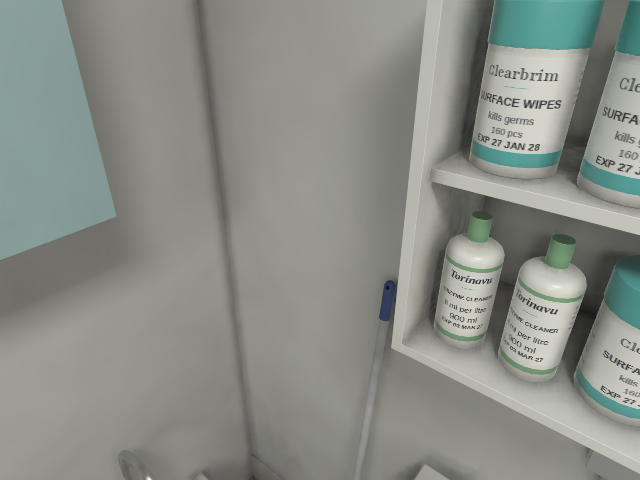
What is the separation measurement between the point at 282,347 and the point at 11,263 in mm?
790

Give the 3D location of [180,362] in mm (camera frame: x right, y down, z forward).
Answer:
(-443, 389, 1412)

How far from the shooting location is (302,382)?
1446 millimetres

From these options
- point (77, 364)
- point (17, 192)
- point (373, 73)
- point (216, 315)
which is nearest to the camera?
point (17, 192)

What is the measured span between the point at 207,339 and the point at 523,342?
110.8 centimetres

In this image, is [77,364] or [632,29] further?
[77,364]

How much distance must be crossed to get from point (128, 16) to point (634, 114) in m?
0.963

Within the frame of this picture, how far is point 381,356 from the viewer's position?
1.084 meters

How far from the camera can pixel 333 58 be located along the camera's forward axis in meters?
0.894

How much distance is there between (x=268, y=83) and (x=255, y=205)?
1.129 feet

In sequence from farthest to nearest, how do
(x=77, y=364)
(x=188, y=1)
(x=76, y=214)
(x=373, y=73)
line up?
(x=77, y=364) > (x=188, y=1) > (x=373, y=73) > (x=76, y=214)

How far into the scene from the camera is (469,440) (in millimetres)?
1071

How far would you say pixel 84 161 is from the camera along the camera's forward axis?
2.253ft

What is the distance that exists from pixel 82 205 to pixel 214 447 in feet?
4.281

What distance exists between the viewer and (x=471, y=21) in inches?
20.77

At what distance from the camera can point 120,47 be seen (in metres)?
0.968

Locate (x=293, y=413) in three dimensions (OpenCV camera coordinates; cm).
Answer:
(-9.3, 61.0, 156.3)

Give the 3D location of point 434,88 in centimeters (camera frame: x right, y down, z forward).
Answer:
(13.0, -17.2, 50.6)

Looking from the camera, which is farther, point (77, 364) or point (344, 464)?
point (344, 464)

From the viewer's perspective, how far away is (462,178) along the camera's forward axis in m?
0.546

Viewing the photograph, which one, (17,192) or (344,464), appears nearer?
(17,192)

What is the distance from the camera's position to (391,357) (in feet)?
3.709

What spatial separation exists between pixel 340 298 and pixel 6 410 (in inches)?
32.35
